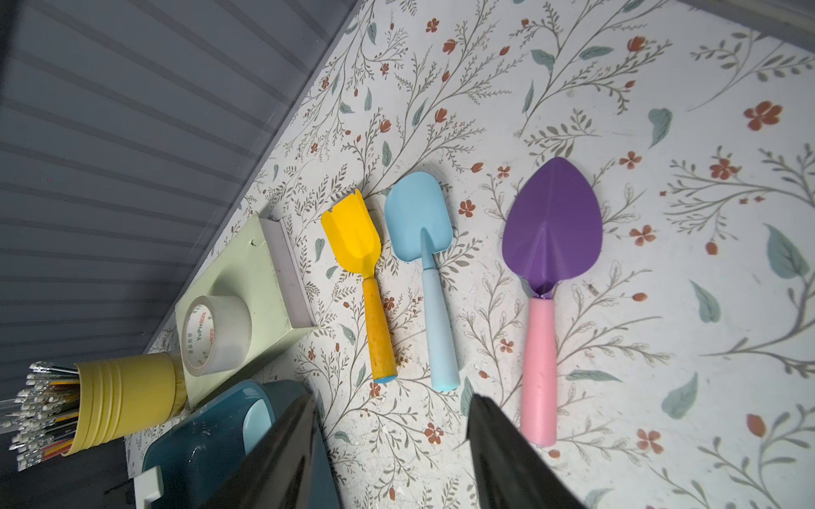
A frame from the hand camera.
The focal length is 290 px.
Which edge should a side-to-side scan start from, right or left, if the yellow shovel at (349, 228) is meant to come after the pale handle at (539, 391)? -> right
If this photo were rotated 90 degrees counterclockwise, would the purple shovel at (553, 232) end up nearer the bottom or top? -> top
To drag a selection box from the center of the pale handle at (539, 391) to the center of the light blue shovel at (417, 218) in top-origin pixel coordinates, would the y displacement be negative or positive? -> negative
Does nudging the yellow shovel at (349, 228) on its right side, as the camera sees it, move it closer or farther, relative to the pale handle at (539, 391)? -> farther
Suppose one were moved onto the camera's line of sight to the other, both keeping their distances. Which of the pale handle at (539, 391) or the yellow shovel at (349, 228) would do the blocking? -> the pale handle
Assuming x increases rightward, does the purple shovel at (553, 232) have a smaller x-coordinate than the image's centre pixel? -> no
